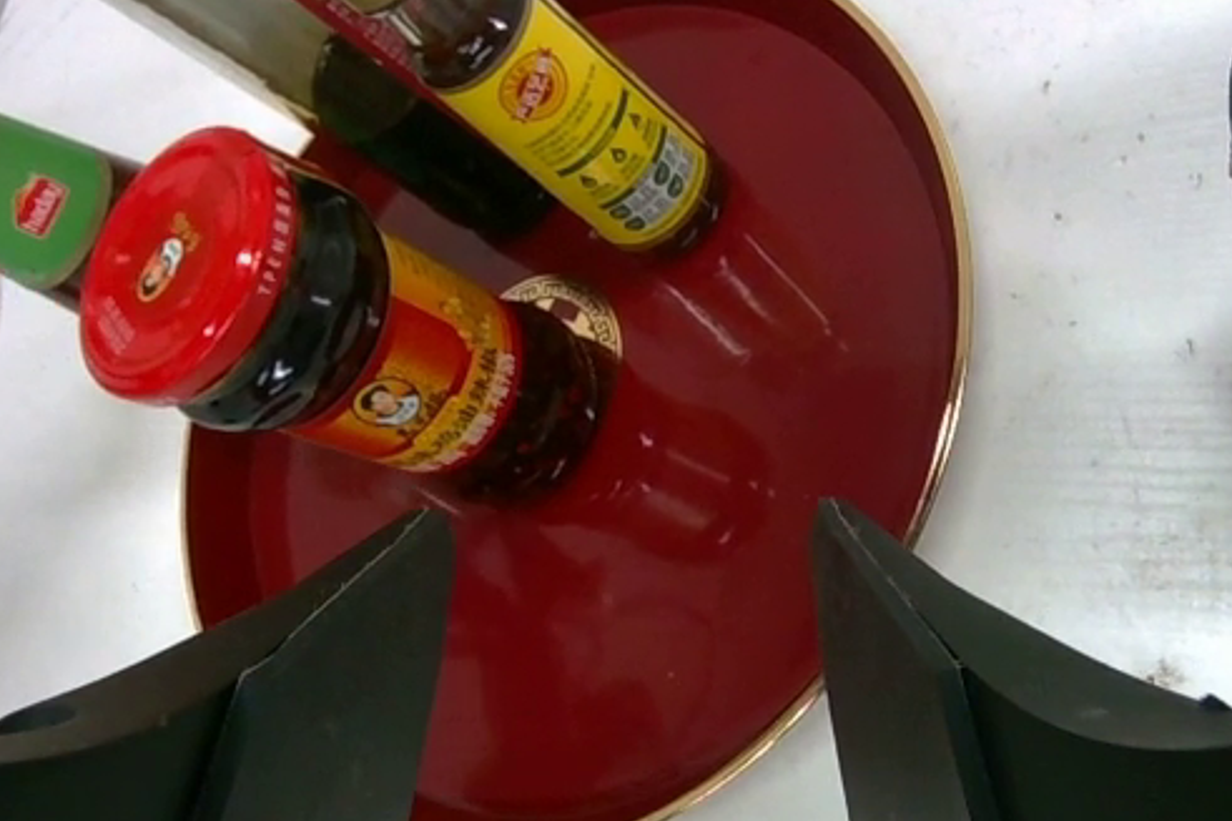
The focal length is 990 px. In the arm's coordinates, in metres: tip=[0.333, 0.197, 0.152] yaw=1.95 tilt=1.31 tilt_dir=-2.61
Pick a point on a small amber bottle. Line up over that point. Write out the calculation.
Small amber bottle: pixel (498, 48)
Where the gripper would land: (899, 638)
Gap right in the picture ≈ -0.047 m
Gap up in the picture ≈ 0.125 m
Picture right, in the arm's axes = (cos(yaw), sin(yaw)) = (cos(1.95), sin(1.95)) = (-0.370, 0.929)
Picture up, in the arm's axes = (-sin(yaw), cos(yaw)) = (-0.929, -0.370)
Move = gap right * picture right + gap up * picture up = -0.047 * (-0.370, 0.929) + 0.125 * (-0.929, -0.370) = (-0.099, -0.090) m
New position = tip + move = (0.333, 0.197) + (-0.099, -0.090) = (0.234, 0.107) m
Distance to move = sqrt((-0.099)^2 + (-0.090)^2) = 0.134 m
Lined up to begin with (within 0.02 m)? 0.134 >= 0.02, so no
